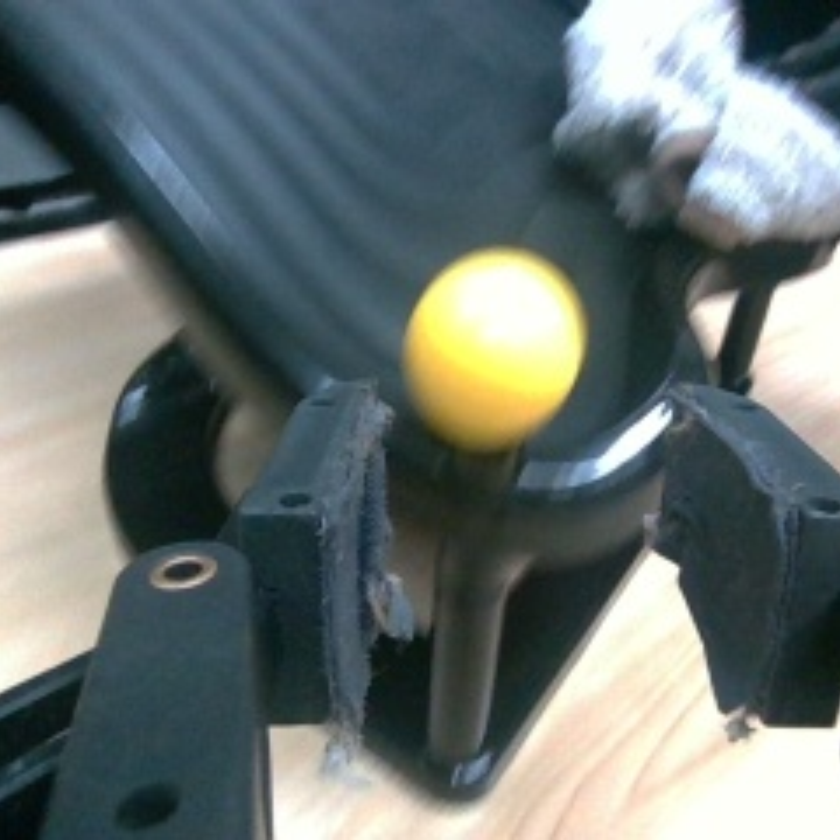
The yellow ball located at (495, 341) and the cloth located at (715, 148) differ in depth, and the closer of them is the yellow ball.
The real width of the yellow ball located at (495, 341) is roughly 2.9cm.
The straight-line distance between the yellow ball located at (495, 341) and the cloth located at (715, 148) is 14.1cm.
